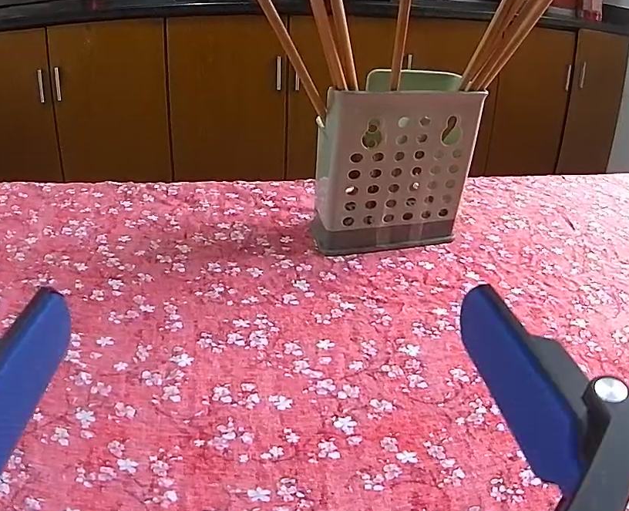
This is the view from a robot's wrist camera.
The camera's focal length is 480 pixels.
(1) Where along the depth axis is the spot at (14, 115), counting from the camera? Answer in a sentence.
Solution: Looking through the camera, the spot at (14, 115) is about 1252 mm away.
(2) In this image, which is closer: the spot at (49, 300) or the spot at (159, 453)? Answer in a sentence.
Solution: Of the spot at (49, 300) and the spot at (159, 453), the camera is closer to the spot at (49, 300).
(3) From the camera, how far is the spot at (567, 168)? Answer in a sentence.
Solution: The photo places the spot at (567, 168) at a depth of 1869 mm.
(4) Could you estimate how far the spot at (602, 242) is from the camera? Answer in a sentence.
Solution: From the lens, the spot at (602, 242) is about 436 mm away.
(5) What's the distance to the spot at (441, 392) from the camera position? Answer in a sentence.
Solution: The spot at (441, 392) has a depth from the camera of 280 mm.
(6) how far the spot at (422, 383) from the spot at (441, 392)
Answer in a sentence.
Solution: The Euclidean distance from the spot at (422, 383) to the spot at (441, 392) measures 14 mm.
